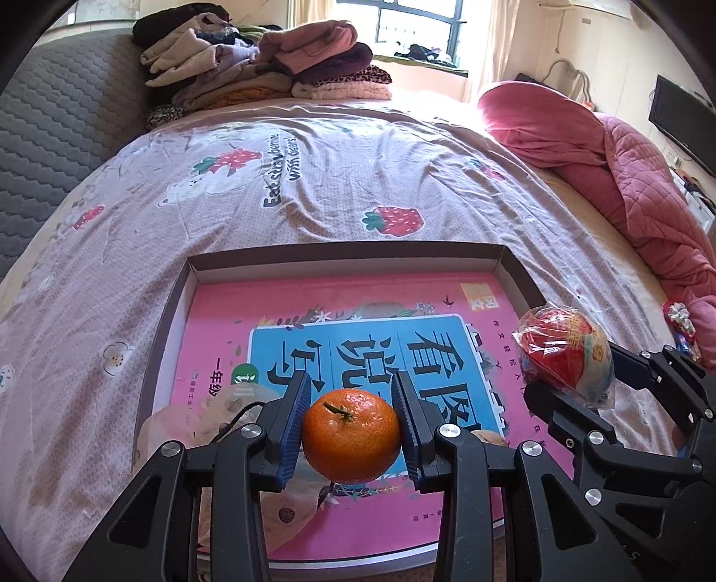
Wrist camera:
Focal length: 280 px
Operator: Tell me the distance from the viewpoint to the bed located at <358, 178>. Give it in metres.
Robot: About 0.353 metres.
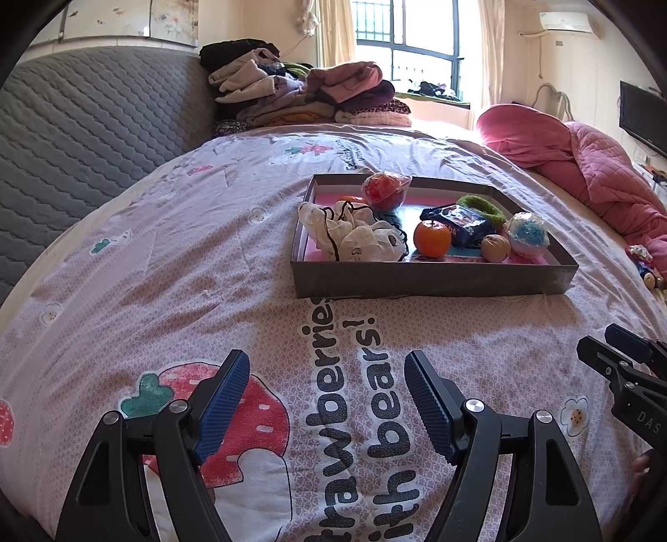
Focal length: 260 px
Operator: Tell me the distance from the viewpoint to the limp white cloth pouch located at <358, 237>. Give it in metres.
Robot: About 0.189 metres.
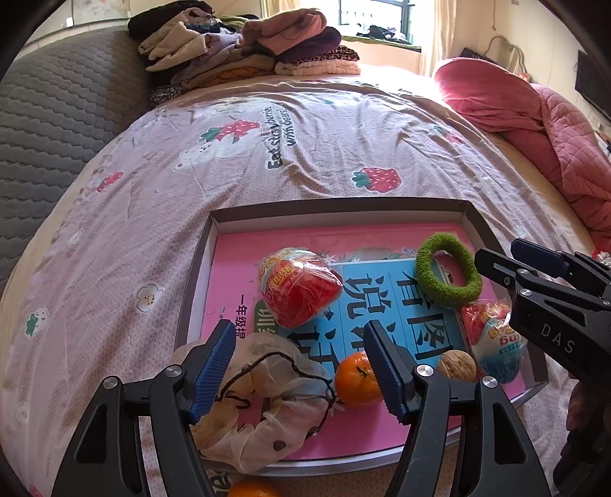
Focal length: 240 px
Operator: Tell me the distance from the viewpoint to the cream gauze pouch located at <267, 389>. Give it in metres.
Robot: About 0.131 metres.
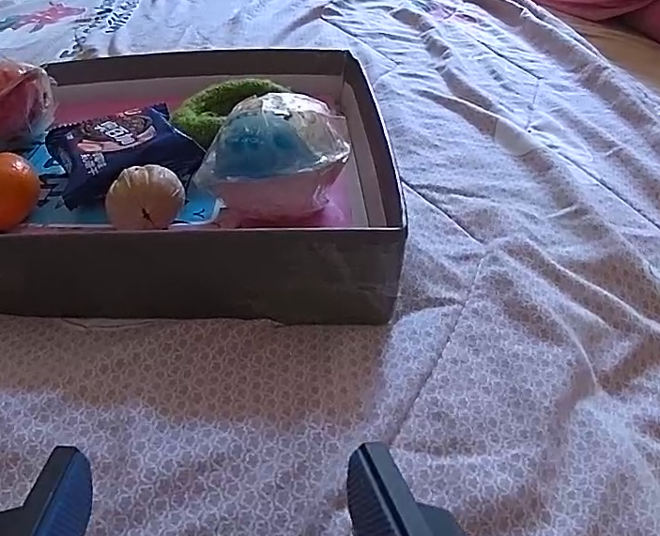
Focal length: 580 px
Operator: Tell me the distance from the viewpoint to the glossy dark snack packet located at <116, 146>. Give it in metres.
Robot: About 0.251 metres.
